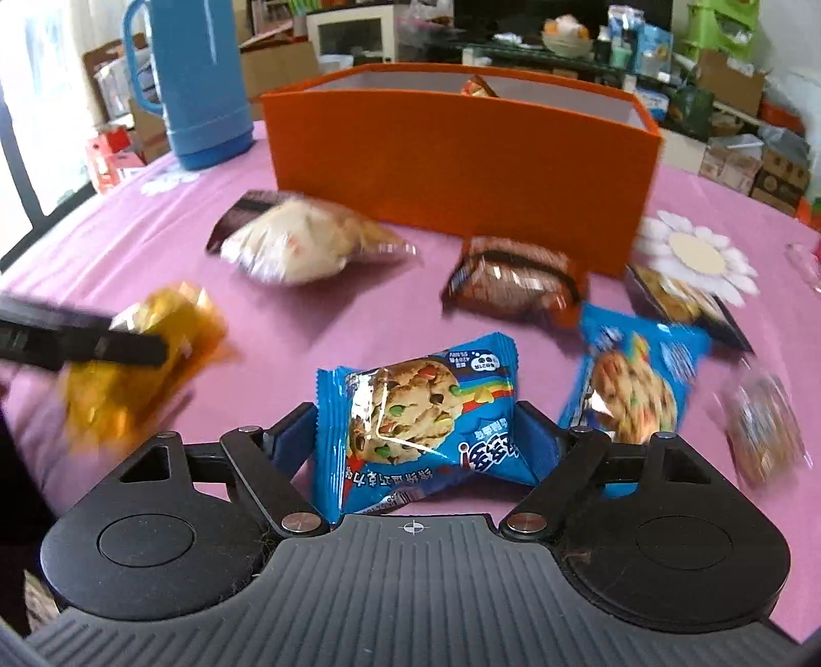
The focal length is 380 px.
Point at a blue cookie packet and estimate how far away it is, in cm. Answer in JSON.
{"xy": [403, 431], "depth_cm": 11.4}
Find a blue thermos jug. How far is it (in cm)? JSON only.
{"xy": [192, 35], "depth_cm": 32.2}
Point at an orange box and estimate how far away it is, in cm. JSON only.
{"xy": [551, 163], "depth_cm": 20.3}
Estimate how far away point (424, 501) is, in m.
0.134
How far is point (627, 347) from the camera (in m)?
0.157
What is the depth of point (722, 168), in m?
1.101
